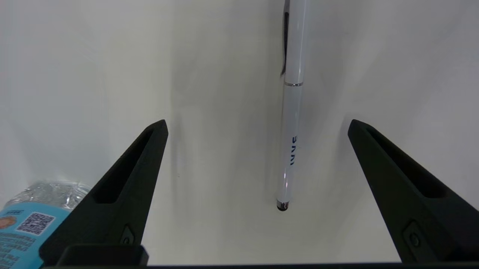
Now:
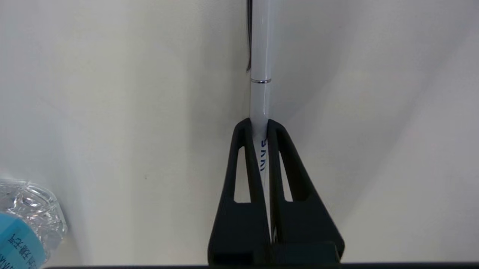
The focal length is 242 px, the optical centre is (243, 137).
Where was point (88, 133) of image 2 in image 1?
[128, 138]
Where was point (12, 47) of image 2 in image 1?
[70, 69]
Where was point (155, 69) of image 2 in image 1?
[184, 80]
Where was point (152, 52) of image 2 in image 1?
[182, 66]
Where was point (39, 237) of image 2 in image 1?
hidden
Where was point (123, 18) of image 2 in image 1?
[158, 39]
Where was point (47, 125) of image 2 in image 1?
[94, 132]
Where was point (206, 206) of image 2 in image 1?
[231, 200]
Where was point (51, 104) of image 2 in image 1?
[98, 115]
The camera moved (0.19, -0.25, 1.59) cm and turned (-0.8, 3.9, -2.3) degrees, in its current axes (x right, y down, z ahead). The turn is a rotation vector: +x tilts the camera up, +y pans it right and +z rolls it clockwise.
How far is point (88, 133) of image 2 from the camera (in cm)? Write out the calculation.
In image 1: (128, 138)
Lens distortion: small
Corrected for the turn = (128, 138) rotated by (0.8, -3.9, 2.3) degrees = (107, 129)
Shift in x = 107 - 88 = 19 px
Pixels from centre = 107 - 243 = -136 px
Depth = (focal length · move right - pixels from centre · move ahead) / shift = (242 · 0.19 - (-136) · 1.59) / 19 = (45.98 - (-216.24)) / 19 = 262.22 / 19 = 13.8 cm
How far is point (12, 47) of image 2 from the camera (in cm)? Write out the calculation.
In image 1: (70, 69)
Lens distortion: small
Corrected for the turn = (70, 69) rotated by (0.8, -3.9, 2.3) degrees = (46, 54)
Shift in x = 46 - 12 = 34 px
Pixels from centre = 46 - 243 = -197 px
Depth = (focal length · move right - pixels from centre · move ahead) / shift = (242 · 0.19 - (-197) · 1.59) / 34 = (45.98 - (-313.23)) / 34 = 359.21 / 34 = 10.6 cm
